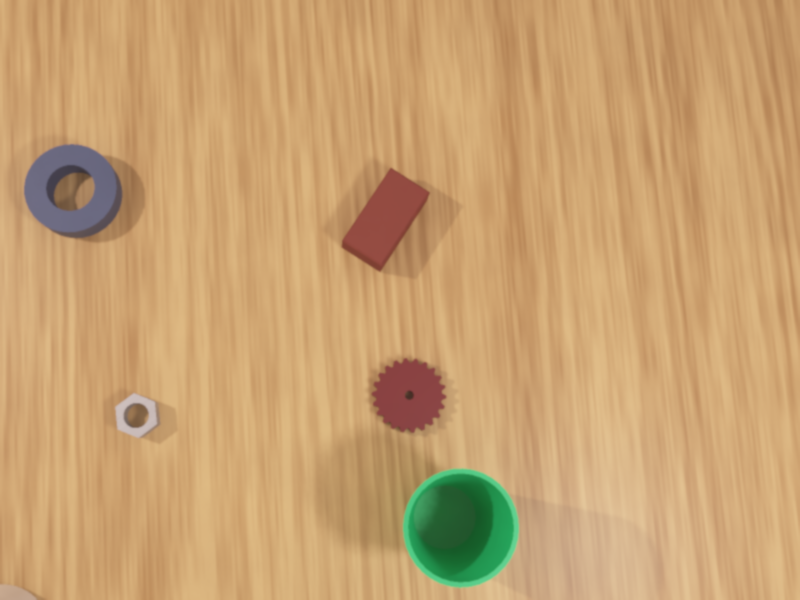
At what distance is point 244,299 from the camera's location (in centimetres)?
67.9

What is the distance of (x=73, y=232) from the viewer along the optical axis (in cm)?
66.1

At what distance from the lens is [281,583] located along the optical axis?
2.138 ft

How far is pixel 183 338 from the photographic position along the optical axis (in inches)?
26.46

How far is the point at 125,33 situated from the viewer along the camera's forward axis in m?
0.702

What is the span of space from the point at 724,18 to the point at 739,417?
29.5cm

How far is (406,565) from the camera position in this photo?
0.658 m

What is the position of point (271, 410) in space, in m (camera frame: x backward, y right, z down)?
(-0.668, -0.087, 0.075)

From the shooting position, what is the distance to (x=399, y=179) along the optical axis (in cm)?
67.2

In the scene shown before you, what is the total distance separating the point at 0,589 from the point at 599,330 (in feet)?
1.405

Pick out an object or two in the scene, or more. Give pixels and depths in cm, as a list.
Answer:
- nut (125, 409): 65.0 cm
- block (385, 219): 66.7 cm

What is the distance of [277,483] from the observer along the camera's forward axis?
66.1 centimetres

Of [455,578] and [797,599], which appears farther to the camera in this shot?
[797,599]

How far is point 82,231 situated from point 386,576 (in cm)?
30.8

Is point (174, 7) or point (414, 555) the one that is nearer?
point (414, 555)

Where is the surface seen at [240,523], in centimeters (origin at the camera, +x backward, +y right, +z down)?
(-65.6, -10.6, 14.9)

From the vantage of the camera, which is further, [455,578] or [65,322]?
[65,322]

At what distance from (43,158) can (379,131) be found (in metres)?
0.231
